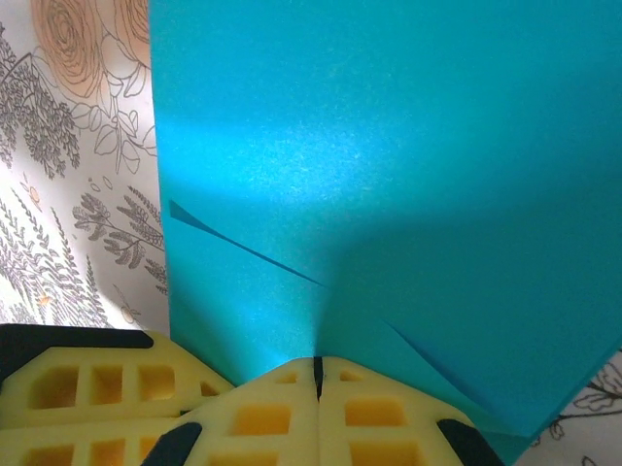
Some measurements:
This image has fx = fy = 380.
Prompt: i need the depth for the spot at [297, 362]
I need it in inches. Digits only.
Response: 3.4

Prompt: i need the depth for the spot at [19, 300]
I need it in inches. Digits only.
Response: 9.9

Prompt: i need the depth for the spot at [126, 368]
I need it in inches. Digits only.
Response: 4.0

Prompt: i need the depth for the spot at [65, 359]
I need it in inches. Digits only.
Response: 3.8

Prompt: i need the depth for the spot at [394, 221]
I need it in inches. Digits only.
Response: 2.8

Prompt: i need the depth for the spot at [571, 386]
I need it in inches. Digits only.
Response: 2.4

